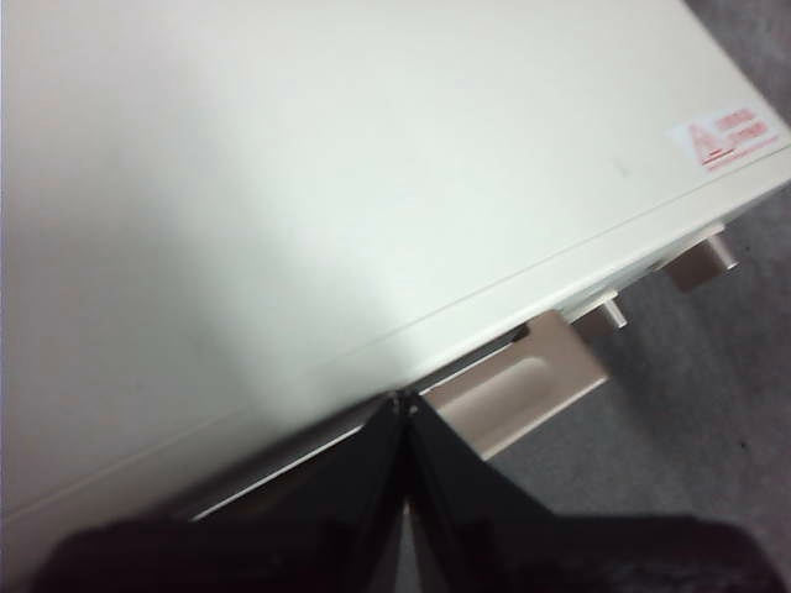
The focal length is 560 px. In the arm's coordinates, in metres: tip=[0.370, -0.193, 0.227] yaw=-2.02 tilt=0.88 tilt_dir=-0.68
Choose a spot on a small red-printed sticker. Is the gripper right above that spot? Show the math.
Small red-printed sticker: at (718, 138)
Spot straight below the gripper: (393, 446)
Error right in the image ≈ 0.124 m
Error up in the image ≈ 0.121 m
Image right, in the arm's axes = (cos(yaw), sin(yaw)) = (cos(-2.02), sin(-2.02)) = (-0.434, -0.901)
Image up, in the arm's axes = (-sin(yaw), cos(yaw)) = (0.901, -0.434)
Move = error right * image right + error up * image up = 0.124 * (-0.434, -0.901) + 0.121 * (0.901, -0.434) = (0.055, -0.164) m
Goal = tip + move = (0.370, -0.193) + (0.055, -0.164) = (0.425, -0.357) m
Distance to move = sqrt(0.055^2 + (-0.164)^2) = 0.173 m
Lined up (within 0.02 m)? 0.173 >= 0.02, so no
